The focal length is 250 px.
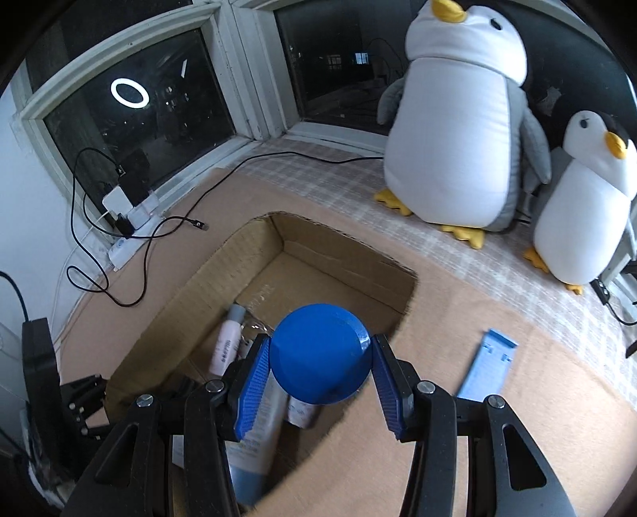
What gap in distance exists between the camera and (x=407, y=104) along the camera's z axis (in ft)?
0.66

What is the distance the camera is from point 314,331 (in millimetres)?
110

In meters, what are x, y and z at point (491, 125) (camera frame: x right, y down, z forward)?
(0.155, -0.137, 0.151)

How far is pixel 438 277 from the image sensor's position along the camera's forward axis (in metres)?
0.23

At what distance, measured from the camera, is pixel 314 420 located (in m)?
0.17

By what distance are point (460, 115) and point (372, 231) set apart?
0.540ft

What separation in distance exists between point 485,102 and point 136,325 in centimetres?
46.4

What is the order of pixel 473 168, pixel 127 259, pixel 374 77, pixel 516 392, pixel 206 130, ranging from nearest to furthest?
pixel 516 392 → pixel 473 168 → pixel 127 259 → pixel 206 130 → pixel 374 77

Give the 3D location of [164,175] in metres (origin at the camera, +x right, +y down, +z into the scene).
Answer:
(-0.331, -0.213, 0.416)

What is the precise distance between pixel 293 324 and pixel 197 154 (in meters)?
0.52

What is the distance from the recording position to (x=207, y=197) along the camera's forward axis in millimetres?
390

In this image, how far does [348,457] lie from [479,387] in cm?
12.1

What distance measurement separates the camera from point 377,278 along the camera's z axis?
0.20 metres

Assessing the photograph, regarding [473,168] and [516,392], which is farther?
[473,168]

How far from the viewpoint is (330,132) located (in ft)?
1.41

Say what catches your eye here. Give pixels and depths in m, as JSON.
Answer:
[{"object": "open cardboard box", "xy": [350, 249], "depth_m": 0.200}, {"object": "light blue phone stand", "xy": [486, 366], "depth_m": 0.168}, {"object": "round blue lid", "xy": [321, 354], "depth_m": 0.107}]

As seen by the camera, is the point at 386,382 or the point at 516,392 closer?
the point at 386,382

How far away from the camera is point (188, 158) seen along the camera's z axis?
0.44 m
